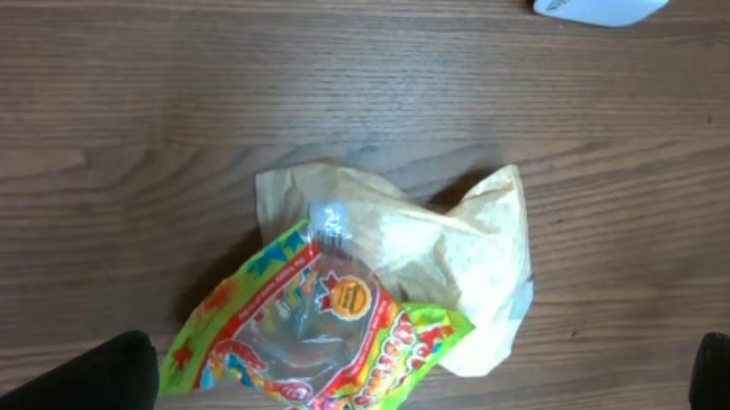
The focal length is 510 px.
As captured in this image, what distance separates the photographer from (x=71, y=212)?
34.1 cm

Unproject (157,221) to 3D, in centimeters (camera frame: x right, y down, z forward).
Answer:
(-13.5, 1.0, 34.9)

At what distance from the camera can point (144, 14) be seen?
0.335m

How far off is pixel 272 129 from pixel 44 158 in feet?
0.459

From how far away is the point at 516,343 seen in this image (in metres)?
0.395

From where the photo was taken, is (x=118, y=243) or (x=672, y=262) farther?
(x=672, y=262)

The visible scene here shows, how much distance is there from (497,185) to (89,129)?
0.265 m

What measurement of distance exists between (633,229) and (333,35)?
0.285m

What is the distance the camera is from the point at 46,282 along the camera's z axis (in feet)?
1.126

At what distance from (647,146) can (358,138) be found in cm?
24.0

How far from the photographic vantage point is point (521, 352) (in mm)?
396

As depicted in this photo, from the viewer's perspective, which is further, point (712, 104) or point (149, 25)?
point (712, 104)

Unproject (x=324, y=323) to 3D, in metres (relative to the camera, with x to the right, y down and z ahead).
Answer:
(-0.023, 0.068, 0.303)

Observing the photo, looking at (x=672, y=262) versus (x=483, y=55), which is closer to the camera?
(x=483, y=55)

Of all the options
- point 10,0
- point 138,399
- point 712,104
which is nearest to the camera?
point 138,399

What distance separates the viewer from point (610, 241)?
399 mm

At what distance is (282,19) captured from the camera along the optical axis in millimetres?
347

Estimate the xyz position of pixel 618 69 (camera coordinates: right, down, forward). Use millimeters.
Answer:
(205, -109, 386)

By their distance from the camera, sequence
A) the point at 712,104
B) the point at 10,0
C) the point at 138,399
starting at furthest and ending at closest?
1. the point at 712,104
2. the point at 10,0
3. the point at 138,399

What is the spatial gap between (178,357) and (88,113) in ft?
0.536

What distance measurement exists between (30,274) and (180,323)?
95 millimetres

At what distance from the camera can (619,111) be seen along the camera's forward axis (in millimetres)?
389

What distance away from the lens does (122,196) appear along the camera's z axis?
1.130ft
